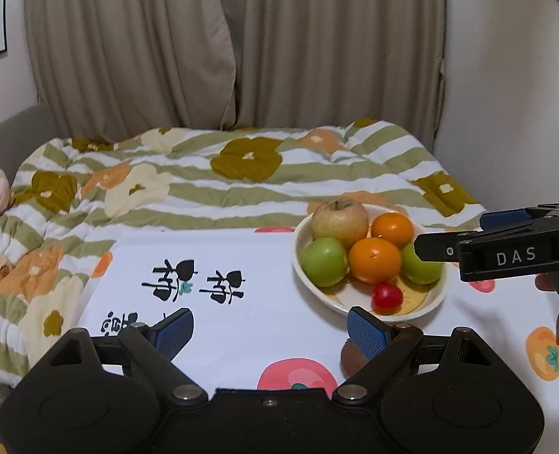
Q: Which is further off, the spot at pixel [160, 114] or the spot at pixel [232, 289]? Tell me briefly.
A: It would be the spot at pixel [160, 114].
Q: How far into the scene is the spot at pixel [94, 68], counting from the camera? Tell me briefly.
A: Looks like 40.7 inches.
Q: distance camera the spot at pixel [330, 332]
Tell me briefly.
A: 10.6 inches, roughly.
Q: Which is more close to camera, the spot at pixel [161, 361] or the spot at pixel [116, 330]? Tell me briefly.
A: I'd say the spot at pixel [161, 361].
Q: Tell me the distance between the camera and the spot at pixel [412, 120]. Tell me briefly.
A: Its depth is about 51.3 inches.
